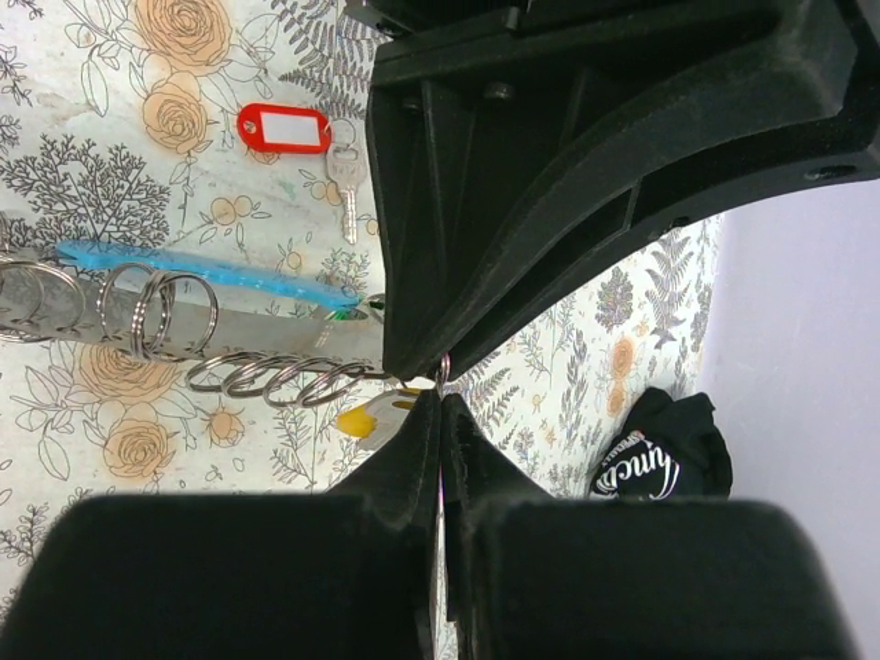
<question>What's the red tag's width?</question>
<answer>2.2 cm</answer>
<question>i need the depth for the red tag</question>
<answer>25.8 cm</answer>
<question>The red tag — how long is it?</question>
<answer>4.6 cm</answer>
